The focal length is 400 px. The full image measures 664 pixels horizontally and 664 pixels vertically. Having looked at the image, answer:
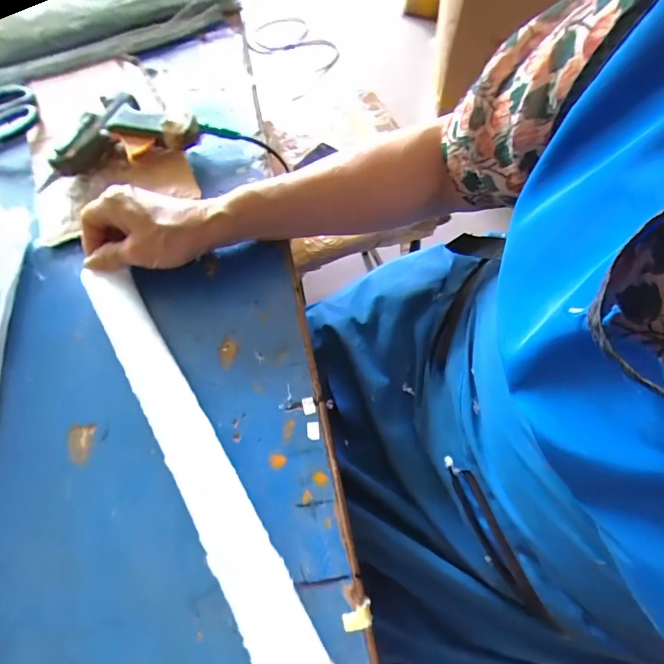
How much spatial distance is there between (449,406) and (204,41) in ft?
1.793

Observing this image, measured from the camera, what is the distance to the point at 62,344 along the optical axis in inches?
12.81

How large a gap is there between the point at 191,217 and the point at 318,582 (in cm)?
26.8

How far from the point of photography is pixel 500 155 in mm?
266

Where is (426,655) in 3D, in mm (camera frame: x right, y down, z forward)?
(83, 286, 350)

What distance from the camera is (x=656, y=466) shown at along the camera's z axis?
147mm

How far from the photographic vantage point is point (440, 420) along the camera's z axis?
31.3 cm

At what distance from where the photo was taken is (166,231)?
0.298 metres

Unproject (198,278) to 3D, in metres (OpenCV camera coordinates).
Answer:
(-0.116, -0.046, 0.344)

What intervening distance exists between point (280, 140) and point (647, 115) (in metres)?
0.656

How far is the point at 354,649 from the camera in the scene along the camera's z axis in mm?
231

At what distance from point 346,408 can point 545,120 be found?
0.868ft

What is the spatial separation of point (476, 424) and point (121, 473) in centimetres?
25.3

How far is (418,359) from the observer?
1.207 feet

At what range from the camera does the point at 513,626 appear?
30.2cm

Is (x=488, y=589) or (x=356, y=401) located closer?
(x=488, y=589)

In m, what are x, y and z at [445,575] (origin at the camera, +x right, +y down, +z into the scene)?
(0.089, 0.191, 0.311)

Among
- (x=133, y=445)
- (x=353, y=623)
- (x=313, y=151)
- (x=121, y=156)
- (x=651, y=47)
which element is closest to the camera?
(x=651, y=47)

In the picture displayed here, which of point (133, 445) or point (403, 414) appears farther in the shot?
point (403, 414)

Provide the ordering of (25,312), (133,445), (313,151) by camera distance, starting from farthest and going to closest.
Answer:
(313,151), (25,312), (133,445)

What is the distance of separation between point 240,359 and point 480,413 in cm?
18.6

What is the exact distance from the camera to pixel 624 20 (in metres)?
0.169
